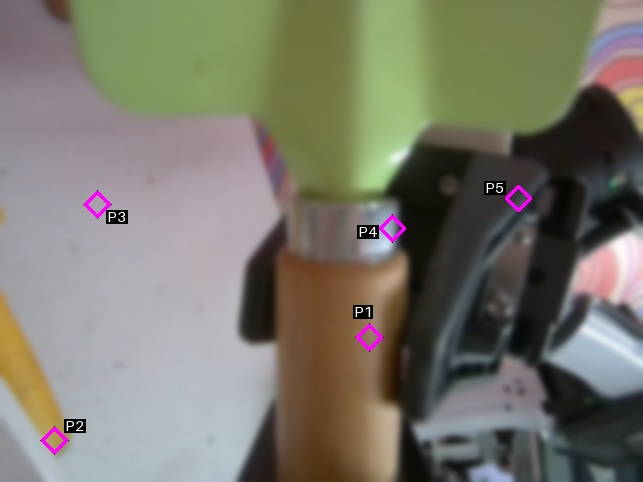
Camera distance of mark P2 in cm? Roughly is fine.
approximately 20 cm
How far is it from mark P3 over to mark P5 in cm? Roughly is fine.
approximately 30 cm
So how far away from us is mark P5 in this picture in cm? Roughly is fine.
approximately 9 cm
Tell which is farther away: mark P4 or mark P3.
mark P3
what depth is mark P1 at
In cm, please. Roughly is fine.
approximately 6 cm
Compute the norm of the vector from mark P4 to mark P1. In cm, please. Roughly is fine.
approximately 2 cm
